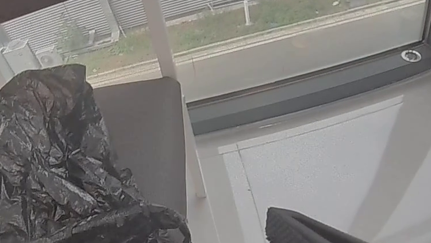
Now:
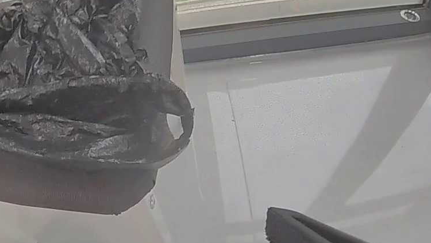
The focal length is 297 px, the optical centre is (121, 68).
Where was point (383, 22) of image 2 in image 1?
[385, 65]
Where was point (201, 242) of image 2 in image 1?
out of view
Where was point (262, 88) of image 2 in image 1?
[275, 152]
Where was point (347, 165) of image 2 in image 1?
[365, 220]
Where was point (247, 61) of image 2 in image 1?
[257, 125]
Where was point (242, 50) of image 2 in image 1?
[251, 114]
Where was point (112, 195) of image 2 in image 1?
out of view
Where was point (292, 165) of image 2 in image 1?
hidden
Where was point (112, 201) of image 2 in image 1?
out of view
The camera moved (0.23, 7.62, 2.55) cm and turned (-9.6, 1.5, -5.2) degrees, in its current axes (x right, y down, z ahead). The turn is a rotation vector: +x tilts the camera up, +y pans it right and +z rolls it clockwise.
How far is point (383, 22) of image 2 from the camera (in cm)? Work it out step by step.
In image 1: (385, 65)
Lens distortion: too large to triangulate
Estimated depth ≈ 68.1 cm
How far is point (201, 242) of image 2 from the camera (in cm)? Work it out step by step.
In image 1: out of view, so can't triangulate
Estimated depth ≈ 50.5 cm
